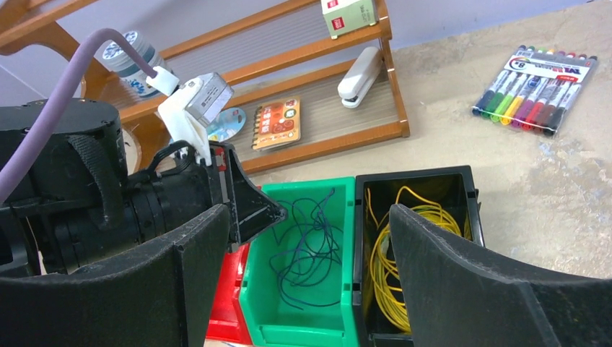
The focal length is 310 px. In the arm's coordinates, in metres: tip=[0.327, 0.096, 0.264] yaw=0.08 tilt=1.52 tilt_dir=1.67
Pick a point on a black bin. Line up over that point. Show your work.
Black bin: pixel (442, 184)
Spot straight below the gripper: (389, 314)
Gap right in the image: about 0.082 m
Gap up in the image: about 0.116 m
Image right, in the arm's axes = (cos(yaw), sin(yaw)) = (cos(0.08), sin(0.08)) = (0.997, 0.080)
Image up, in the arm's axes = (-sin(yaw), cos(yaw)) = (-0.080, 0.997)
Move = gap right * image right + gap up * image up = 0.082 * (0.997, 0.080) + 0.116 * (-0.080, 0.997) = (0.072, 0.122) m
Target = tip + move = (0.327, 0.096) + (0.072, 0.122) = (0.399, 0.218) m
Length of the move = sqrt(0.072^2 + 0.122^2) = 0.142 m
Lined up before the move (within 0.02 m)? 0.142 >= 0.02, so no
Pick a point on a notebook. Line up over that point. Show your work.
Notebook: pixel (277, 113)
Spot straight below the gripper: (389, 314)
Gap right in the image: about -0.140 m
Gap up in the image: about 0.330 m
Image right, in the arm's axes = (cos(yaw), sin(yaw)) = (cos(0.08), sin(0.08)) = (0.997, 0.080)
Image up, in the arm's axes = (-sin(yaw), cos(yaw)) = (-0.080, 0.997)
Move = gap right * image right + gap up * image up = -0.140 * (0.997, 0.080) + 0.330 * (-0.080, 0.997) = (-0.166, 0.318) m
Target = tip + move = (0.327, 0.096) + (-0.166, 0.318) = (0.161, 0.414) m
Length of the move = sqrt((-0.166)^2 + 0.318^2) = 0.359 m
Lined up before the move (within 0.02 m)? 0.359 >= 0.02, so no
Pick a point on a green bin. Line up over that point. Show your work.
Green bin: pixel (270, 317)
Spot straight below the gripper: (389, 314)
Gap right in the image: about -0.138 m
Gap up in the image: about 0.007 m
Image right, in the arm's axes = (cos(yaw), sin(yaw)) = (cos(0.08), sin(0.08)) = (0.997, 0.080)
Image up, in the arm's axes = (-sin(yaw), cos(yaw)) = (-0.080, 0.997)
Move = gap right * image right + gap up * image up = -0.138 * (0.997, 0.080) + 0.007 * (-0.080, 0.997) = (-0.138, -0.004) m
Target = tip + move = (0.327, 0.096) + (-0.138, -0.004) = (0.189, 0.092) m
Length of the move = sqrt((-0.138)^2 + (-0.004)^2) = 0.138 m
Lined up before the move (within 0.02 m)? 0.138 >= 0.02, so no
